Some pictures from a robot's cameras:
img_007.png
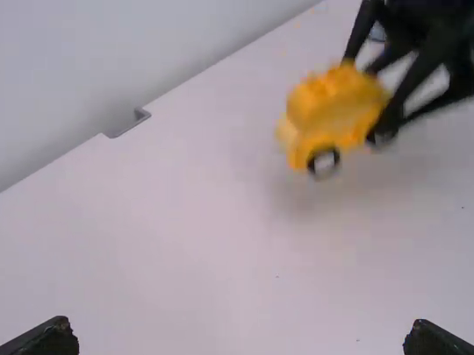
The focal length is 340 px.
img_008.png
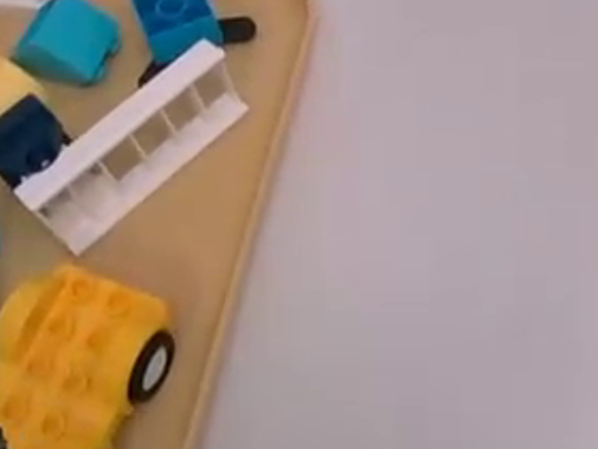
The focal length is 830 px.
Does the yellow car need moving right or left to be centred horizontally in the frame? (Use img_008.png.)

right

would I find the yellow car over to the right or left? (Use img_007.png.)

right

